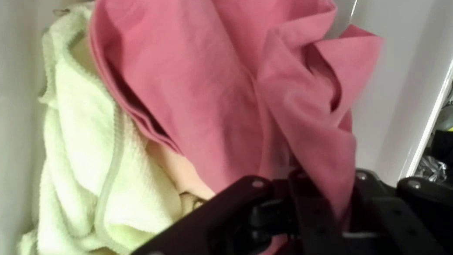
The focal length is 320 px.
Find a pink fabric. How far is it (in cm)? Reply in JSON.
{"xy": [231, 83], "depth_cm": 16.6}
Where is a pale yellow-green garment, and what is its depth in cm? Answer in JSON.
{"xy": [111, 201], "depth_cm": 20.1}
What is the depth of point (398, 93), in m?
0.228
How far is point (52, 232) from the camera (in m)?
0.210
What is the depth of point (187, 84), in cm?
16.6
